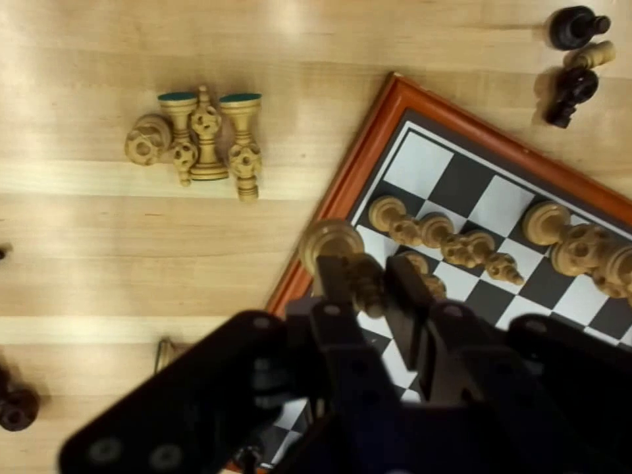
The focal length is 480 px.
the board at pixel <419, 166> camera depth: 37 cm
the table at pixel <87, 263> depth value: 37 cm
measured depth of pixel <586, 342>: 12 cm
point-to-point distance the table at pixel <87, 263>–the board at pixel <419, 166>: 27 cm
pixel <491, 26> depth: 36 cm
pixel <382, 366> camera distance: 10 cm
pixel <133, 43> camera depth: 33 cm
